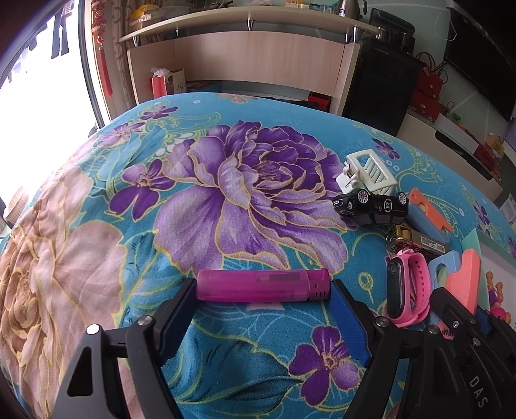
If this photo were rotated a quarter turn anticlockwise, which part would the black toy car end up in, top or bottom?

top

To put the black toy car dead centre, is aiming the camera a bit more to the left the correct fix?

no

